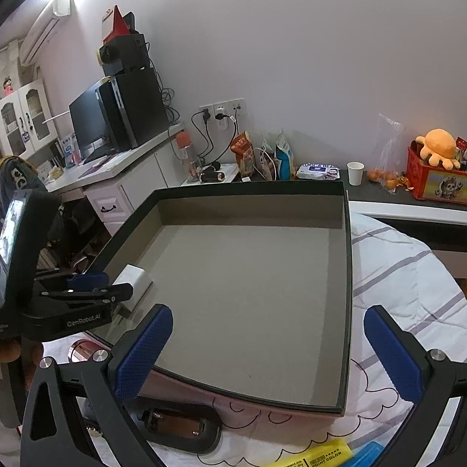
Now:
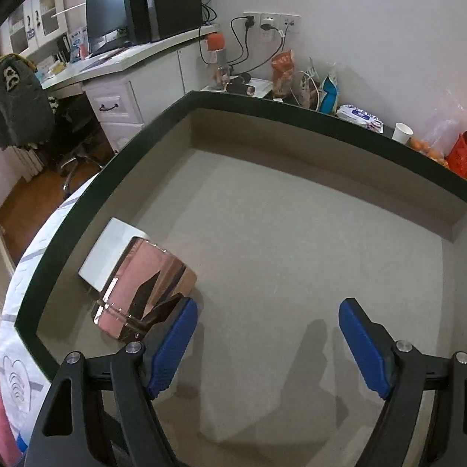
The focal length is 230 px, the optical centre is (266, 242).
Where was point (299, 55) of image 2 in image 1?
[253, 134]
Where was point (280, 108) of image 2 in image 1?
[200, 189]
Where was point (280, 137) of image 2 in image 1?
[205, 206]
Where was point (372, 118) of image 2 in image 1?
[328, 168]
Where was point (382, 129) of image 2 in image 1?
[338, 174]
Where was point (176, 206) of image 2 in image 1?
[155, 256]
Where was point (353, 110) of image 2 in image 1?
[310, 167]
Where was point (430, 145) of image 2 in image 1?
[383, 170]
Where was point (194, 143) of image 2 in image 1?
[164, 222]
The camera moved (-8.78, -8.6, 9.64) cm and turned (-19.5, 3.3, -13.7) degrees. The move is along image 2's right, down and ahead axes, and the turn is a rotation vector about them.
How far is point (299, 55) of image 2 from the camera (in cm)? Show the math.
Match in image 1: (253, 134)
Lens distortion: too large to triangulate
Depth by eye: about 69.3 cm
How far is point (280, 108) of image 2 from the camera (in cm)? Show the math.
Match in image 1: (200, 189)
Lens distortion: too large to triangulate
Depth by eye: about 15.8 cm
